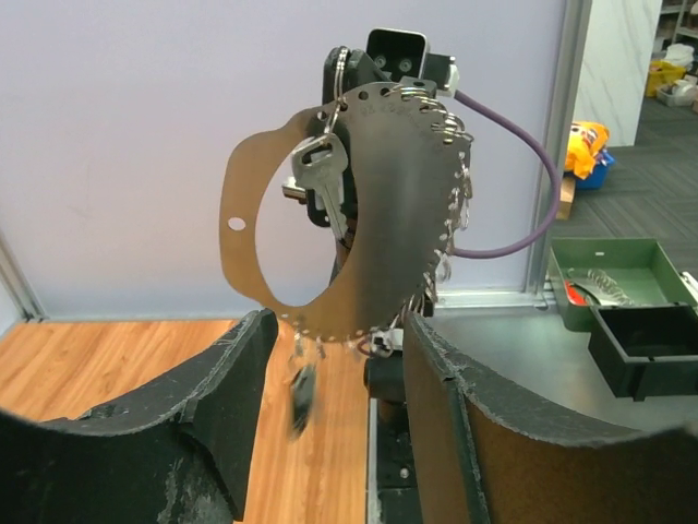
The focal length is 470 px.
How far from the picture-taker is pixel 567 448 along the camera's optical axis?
0.148 feet

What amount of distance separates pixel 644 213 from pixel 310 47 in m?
2.730

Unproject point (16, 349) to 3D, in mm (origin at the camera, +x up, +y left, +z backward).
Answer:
(-162, 614, -847)

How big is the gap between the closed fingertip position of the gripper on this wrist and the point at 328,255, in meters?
0.724

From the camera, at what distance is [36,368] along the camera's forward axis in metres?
0.800

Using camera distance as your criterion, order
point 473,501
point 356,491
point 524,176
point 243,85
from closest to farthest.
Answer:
point 473,501 → point 356,491 → point 243,85 → point 524,176

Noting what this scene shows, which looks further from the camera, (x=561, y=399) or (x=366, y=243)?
(x=561, y=399)

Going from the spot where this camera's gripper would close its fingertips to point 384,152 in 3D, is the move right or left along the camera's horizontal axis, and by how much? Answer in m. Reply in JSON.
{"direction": "right", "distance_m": 0.019}

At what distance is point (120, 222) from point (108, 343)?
0.223m

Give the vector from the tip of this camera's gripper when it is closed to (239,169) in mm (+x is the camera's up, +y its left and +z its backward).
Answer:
(59, 42, -54)

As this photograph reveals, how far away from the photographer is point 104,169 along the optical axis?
807 mm

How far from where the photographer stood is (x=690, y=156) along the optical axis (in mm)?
3412

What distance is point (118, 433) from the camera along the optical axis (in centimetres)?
5.3

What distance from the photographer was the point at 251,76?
2.351 feet

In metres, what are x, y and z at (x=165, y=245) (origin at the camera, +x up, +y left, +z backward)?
(0.032, 0.348, -0.882)

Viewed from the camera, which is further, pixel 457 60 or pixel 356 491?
pixel 457 60

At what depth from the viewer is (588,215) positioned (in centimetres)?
280.2

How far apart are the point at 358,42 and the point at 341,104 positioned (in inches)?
21.85

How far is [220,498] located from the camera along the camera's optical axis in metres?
0.089

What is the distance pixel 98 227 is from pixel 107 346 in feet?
0.729

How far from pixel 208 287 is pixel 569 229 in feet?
7.622

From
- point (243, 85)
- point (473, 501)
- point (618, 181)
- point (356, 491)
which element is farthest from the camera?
point (618, 181)

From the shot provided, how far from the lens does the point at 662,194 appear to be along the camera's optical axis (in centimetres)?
294.4

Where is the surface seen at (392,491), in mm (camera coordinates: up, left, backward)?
(-278, -52, -567)

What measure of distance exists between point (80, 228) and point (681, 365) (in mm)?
990

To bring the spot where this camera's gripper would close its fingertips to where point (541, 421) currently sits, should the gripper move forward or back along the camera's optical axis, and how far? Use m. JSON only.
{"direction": "back", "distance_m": 0.079}

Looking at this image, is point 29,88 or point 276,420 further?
point 29,88
